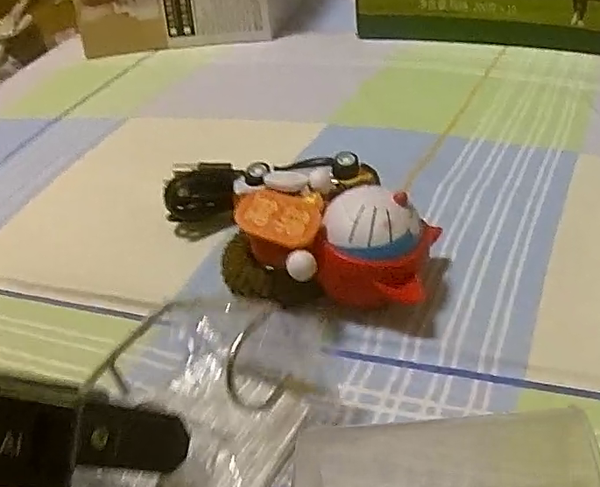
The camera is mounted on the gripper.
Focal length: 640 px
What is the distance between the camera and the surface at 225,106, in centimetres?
I'd estimate 42.6 centimetres.
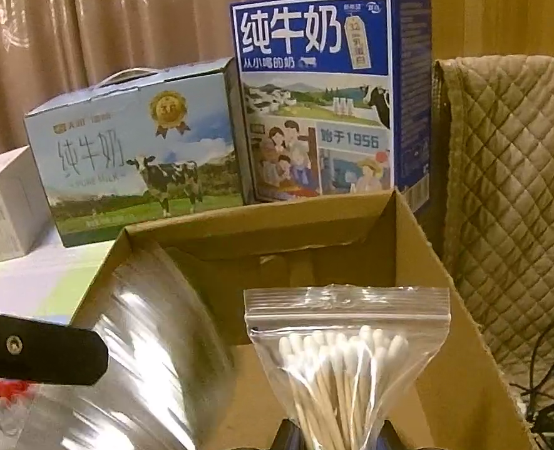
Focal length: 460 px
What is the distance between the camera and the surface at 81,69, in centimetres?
I'd estimate 140.3 centimetres.
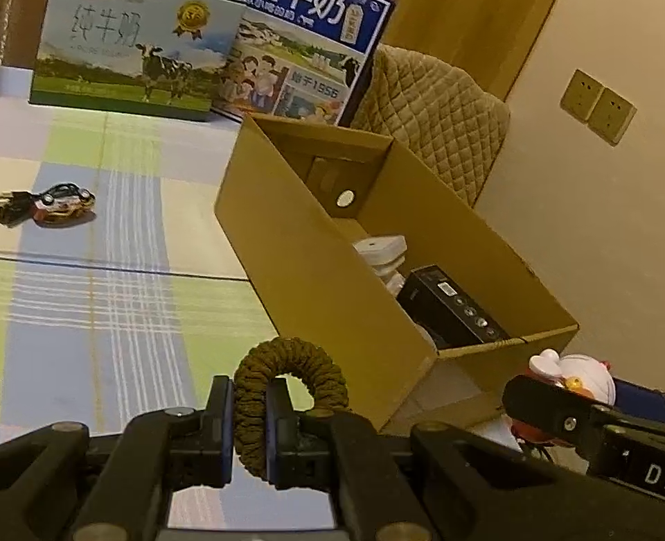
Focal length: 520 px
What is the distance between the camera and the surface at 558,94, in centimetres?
I'd estimate 96.6 centimetres.
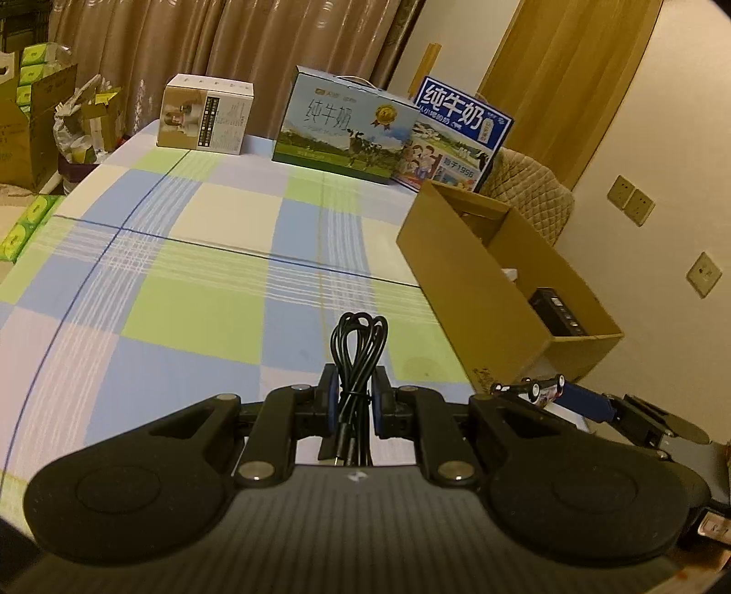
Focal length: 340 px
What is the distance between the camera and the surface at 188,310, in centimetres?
I'd estimate 32.9 centimetres.
